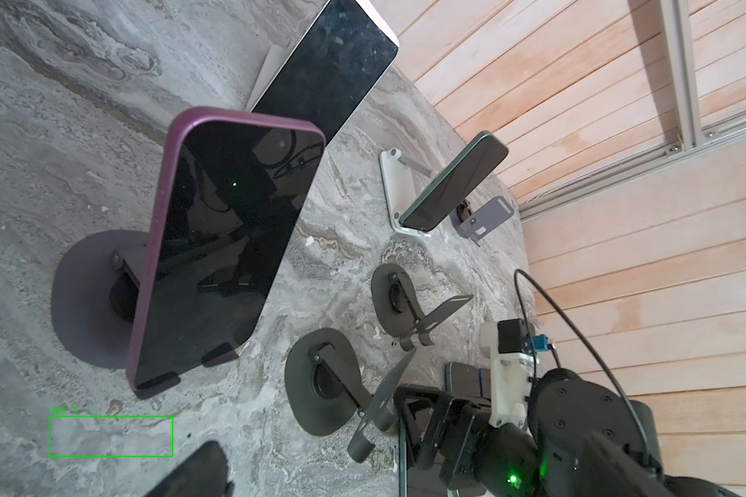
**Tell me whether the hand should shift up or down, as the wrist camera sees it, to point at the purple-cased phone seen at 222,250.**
In the picture, up.

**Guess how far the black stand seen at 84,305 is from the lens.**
About 8.2 in.

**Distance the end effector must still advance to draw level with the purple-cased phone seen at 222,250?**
The purple-cased phone seen at 222,250: 3.6 in.

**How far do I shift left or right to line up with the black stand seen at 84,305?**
Approximately 7.2 in to the left.

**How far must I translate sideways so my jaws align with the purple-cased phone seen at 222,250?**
Maybe 3.3 in to the left.

